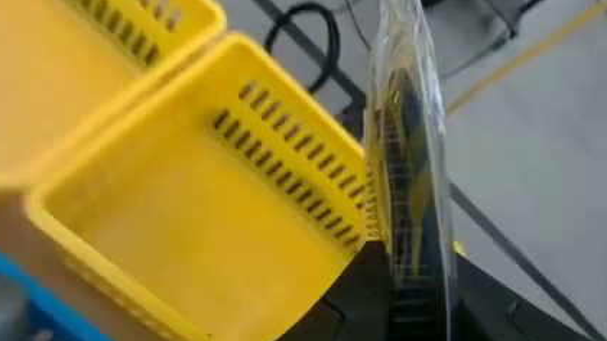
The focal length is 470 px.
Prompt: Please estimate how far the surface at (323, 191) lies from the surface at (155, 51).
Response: about 10.1 cm

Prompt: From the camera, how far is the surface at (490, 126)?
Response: about 203.2 cm

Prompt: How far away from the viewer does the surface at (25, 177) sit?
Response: about 13.6 cm

